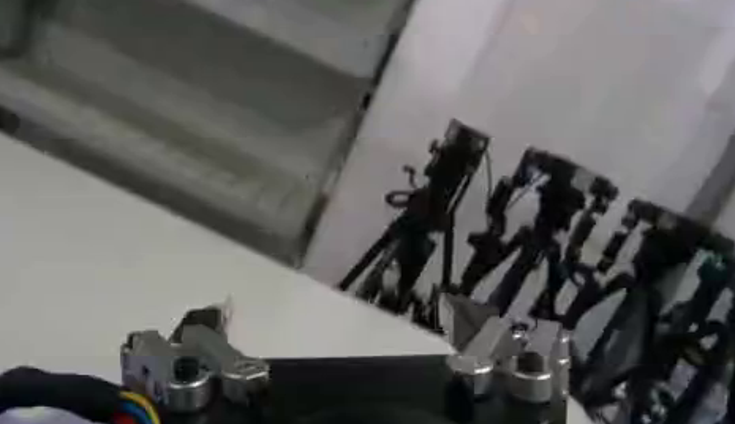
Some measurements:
Input: closest to cam between point (52, 309) and point (519, 45)?
Output: Point (52, 309), by the look of it.
Input: Between point (62, 114) and point (672, 32), what's the distance?
Output: Roughly 1.66m in a straight line.
Input: Please compare point (62, 114) and point (579, 389) and say which is nearer to the camera.
Output: Closer: point (62, 114)
